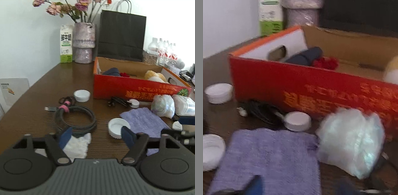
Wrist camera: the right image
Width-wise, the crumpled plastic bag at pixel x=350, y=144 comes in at 2.4 inches.
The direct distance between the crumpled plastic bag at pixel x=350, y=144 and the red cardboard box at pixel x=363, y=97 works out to 2.8 inches.
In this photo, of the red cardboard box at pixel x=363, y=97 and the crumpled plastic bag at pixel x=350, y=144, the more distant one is the red cardboard box.
